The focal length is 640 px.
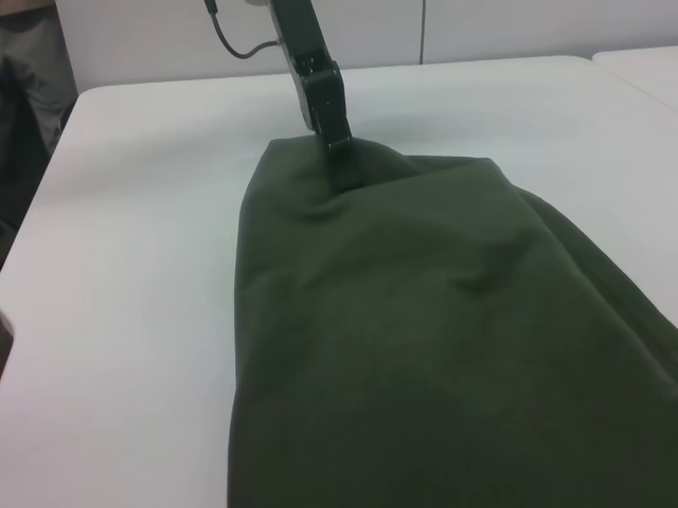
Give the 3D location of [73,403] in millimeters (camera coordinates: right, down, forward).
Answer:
(-139, 76, 331)

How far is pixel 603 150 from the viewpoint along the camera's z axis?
578mm

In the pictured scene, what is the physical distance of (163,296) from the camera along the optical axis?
1.331 feet

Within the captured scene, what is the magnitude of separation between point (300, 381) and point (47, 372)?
5.90 inches

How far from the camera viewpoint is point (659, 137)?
1.974 ft

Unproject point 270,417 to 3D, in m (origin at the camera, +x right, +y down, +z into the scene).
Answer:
(-0.034, 0.074, 0.291)

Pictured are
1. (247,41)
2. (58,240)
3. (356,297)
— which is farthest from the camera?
(247,41)

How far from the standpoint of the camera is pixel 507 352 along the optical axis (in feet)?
1.007

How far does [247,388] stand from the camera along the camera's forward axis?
0.309 metres

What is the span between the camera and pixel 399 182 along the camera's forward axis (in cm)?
46.7

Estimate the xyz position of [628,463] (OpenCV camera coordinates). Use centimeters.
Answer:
(11.4, 8.4, 26.0)

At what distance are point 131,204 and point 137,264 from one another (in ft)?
0.290

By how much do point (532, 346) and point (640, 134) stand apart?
1.262ft

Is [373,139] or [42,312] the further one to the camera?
[373,139]

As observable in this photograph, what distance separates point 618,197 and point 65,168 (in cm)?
46.0

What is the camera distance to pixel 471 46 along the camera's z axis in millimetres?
809

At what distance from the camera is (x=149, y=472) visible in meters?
0.294

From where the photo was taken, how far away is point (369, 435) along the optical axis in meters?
0.269

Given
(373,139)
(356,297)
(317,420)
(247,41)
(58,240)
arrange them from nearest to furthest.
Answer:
(317,420) < (356,297) < (58,240) < (373,139) < (247,41)

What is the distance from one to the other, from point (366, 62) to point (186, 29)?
0.215 metres

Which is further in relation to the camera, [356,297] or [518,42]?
[518,42]

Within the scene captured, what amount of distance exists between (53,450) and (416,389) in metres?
0.174

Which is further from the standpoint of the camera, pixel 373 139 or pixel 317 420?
pixel 373 139
